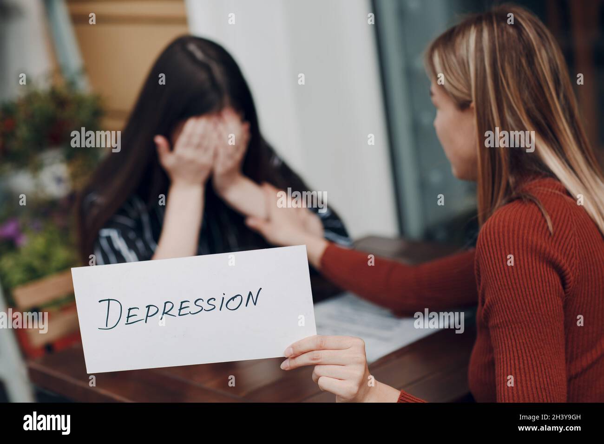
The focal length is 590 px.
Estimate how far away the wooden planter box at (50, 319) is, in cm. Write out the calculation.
Endpoints: (35, 280), (57, 350)
True size ≈ 22.2 cm
Apparent size = √((57 − 35)² + (350 − 280)²) = 73 px
Distance = focal length × true size / apparent size = 590 × 22.2 / 73 = 179.4 cm
